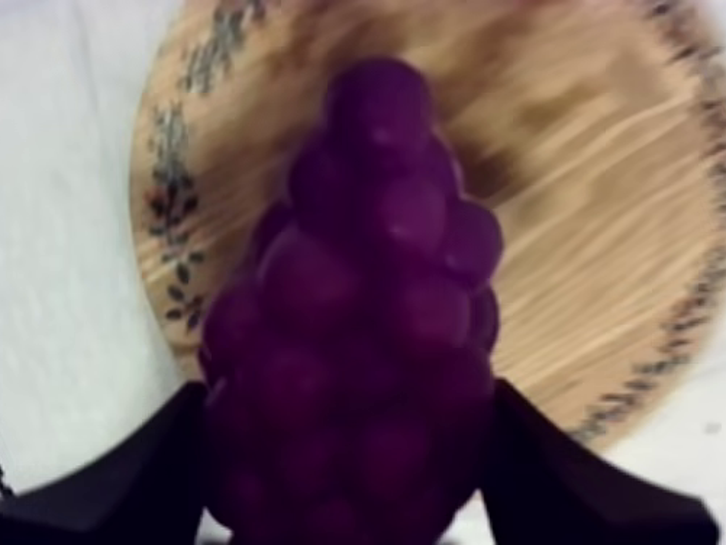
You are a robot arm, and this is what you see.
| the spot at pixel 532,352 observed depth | 0.264 metres |
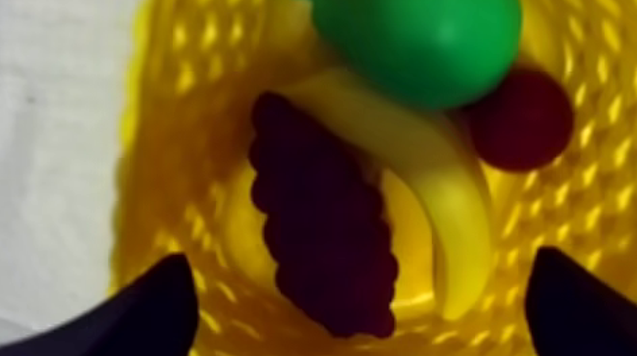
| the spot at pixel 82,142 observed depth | 0.244 metres |
